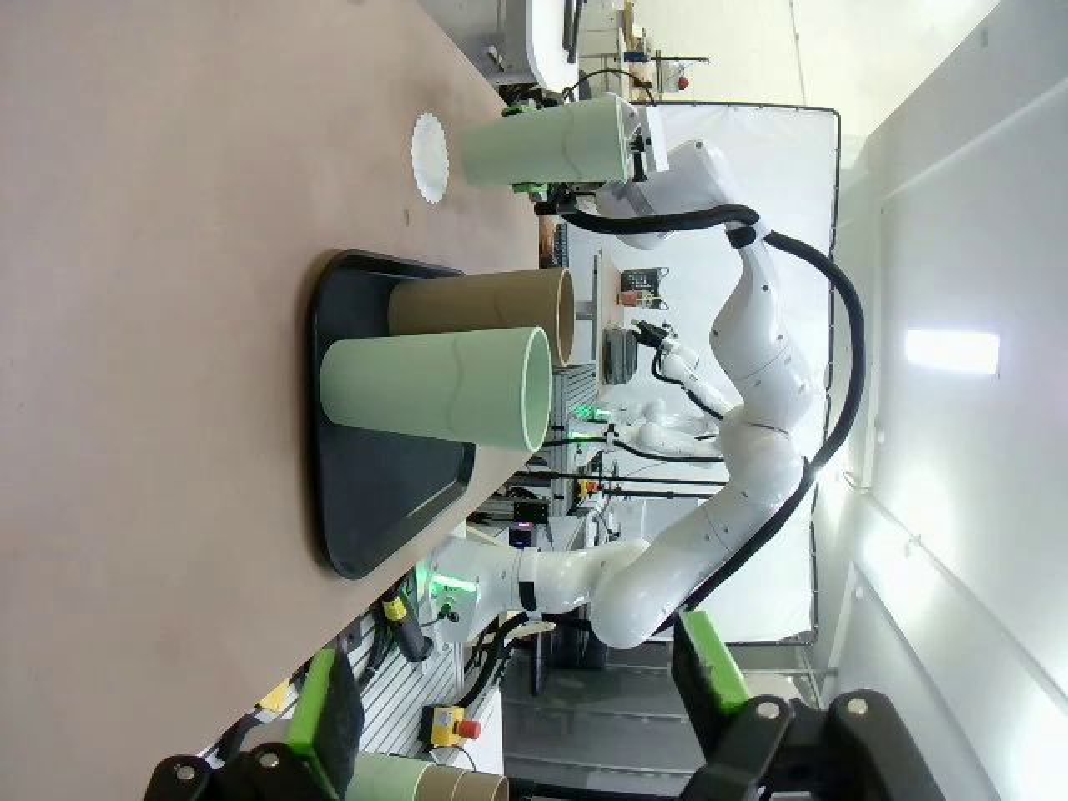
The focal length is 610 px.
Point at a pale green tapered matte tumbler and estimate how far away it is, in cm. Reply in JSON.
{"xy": [476, 387], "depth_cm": 37.0}
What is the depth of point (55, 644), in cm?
19.8
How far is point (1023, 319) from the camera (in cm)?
196.2
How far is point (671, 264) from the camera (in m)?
3.106
